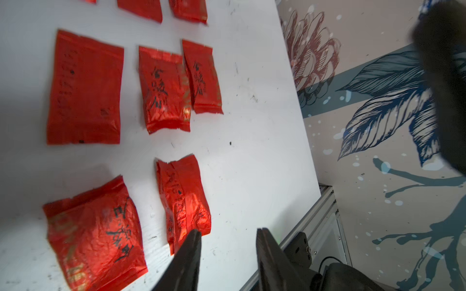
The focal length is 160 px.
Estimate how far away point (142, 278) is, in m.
0.179
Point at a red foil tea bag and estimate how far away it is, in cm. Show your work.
Pixel: (162, 71)
Edge pixels: (162, 51), (168, 128)
Size in the image = sqrt((168 - 162)^2 + (128 - 51)^2) = 77 px
True size: about 9.7 cm
Depth = focal length * true size / size in the image = 160 * 9.7 / 77 = 20.2 cm
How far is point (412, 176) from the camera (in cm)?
38.4
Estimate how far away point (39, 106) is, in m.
0.148
